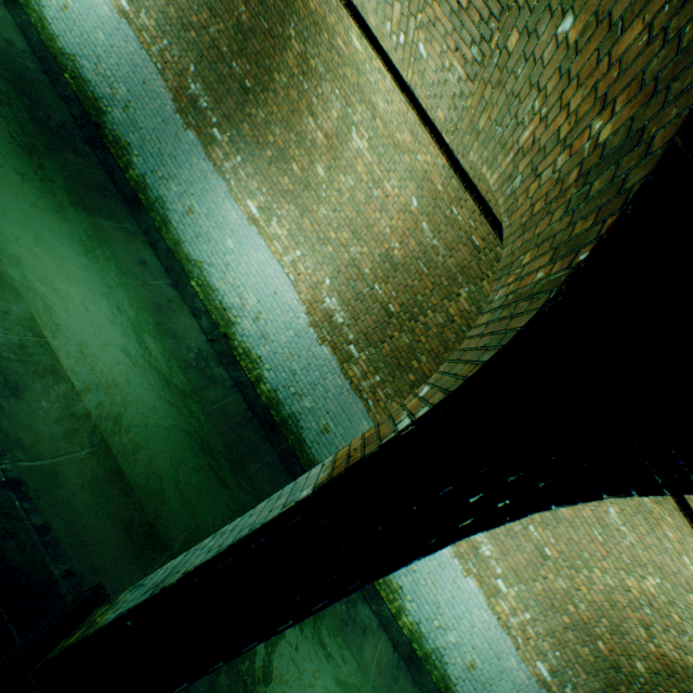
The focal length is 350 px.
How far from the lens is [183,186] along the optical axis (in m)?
6.82

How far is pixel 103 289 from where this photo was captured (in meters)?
5.25

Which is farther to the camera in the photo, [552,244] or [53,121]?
[53,121]

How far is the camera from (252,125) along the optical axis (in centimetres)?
661

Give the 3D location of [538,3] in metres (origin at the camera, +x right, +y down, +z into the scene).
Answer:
(1.15, -2.04, 2.06)

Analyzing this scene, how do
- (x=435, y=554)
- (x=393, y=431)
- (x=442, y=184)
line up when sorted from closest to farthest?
(x=393, y=431), (x=442, y=184), (x=435, y=554)

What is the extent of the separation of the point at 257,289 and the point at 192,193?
2318mm

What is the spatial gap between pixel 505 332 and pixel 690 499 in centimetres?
390

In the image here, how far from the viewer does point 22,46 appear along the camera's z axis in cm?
672

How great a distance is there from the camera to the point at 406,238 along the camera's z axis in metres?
5.67

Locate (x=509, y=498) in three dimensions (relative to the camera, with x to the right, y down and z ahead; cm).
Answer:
(67, 63, 143)

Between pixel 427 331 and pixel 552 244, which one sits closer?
pixel 552 244

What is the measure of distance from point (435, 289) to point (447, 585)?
536cm

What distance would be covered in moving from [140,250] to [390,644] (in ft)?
27.6

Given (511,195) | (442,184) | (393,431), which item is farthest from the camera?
(442,184)

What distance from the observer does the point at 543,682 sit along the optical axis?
620 cm

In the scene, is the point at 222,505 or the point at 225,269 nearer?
the point at 222,505

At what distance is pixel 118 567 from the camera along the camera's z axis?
9.22 feet

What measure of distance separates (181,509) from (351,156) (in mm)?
5737

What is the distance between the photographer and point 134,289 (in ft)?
19.0

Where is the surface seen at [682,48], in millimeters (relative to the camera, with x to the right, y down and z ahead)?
(1125, -998, 1159)

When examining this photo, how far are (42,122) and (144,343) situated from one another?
15.2 feet

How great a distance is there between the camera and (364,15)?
12.7ft
